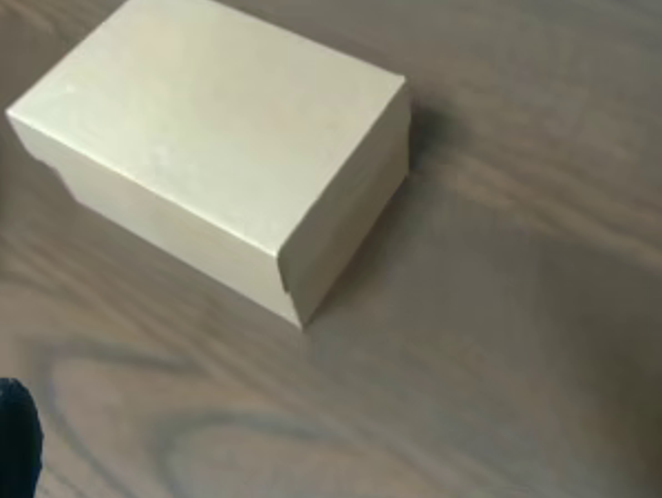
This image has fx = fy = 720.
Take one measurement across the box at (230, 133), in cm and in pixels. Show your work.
True size ≈ 21.1 cm
Edges: (77, 47), (377, 216)
Size in the image = √((377 − 77)² + (216 − 47)²) = 344 px
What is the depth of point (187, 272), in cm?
46.7
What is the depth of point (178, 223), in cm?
40.2
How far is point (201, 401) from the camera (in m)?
0.419
